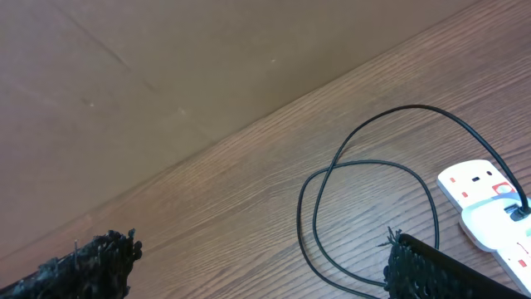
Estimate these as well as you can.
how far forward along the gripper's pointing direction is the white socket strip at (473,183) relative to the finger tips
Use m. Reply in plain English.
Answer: Looking down the gripper's axis, the fingertips are behind the white socket strip at (473,183) by 0.218 metres.
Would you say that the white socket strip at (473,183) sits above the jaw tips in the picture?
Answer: Yes.
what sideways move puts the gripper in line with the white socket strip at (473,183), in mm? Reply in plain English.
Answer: Seen from the wrist camera, the white socket strip at (473,183) is offset from the fingertips by 264 millimetres to the right.
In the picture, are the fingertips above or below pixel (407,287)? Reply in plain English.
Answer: The fingertips appear above pixel (407,287) in the picture.
